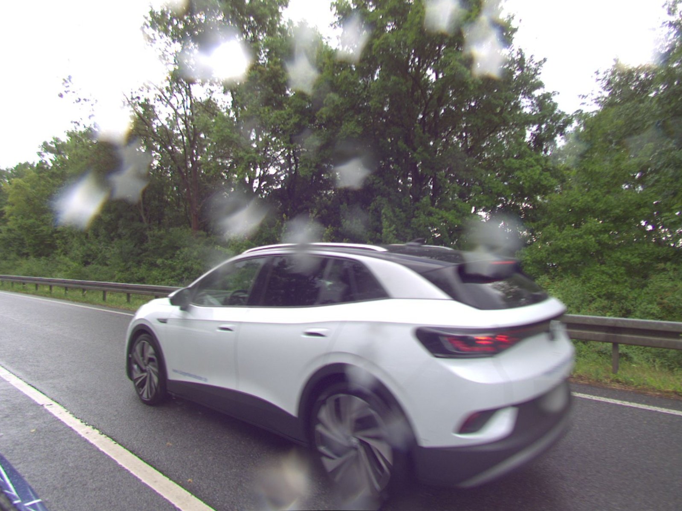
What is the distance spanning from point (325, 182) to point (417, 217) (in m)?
4.49

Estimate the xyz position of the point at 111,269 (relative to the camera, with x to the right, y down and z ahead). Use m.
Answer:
(-12.47, 0.76, 22.87)

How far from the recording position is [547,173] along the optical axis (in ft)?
38.1

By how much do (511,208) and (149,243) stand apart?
56.6 feet

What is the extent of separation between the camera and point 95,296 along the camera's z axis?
18554mm

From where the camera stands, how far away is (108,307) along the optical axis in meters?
13.8

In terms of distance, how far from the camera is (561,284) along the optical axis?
2.02 meters

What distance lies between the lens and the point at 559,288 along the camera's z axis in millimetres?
2014

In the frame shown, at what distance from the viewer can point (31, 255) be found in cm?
3090

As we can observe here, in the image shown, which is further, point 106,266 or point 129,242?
point 106,266

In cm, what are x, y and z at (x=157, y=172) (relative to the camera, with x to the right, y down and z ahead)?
(-1024, -452, 2351)

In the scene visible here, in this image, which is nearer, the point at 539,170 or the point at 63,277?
the point at 539,170

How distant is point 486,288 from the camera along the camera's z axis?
244 centimetres

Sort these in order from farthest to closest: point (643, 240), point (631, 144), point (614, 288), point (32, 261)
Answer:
point (32, 261), point (631, 144), point (643, 240), point (614, 288)

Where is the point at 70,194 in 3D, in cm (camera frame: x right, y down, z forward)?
(-1741, -383, 2705)

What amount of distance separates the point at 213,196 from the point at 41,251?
646 inches

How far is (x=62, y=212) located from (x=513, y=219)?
3074 centimetres

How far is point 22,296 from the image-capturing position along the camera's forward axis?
64.4ft

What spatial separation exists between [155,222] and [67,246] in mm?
8860

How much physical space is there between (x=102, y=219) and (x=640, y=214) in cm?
2502

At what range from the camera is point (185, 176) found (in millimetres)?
20160

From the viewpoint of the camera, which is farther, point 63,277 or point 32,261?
point 32,261

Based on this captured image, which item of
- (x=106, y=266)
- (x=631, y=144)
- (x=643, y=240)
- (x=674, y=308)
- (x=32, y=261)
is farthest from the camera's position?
(x=32, y=261)
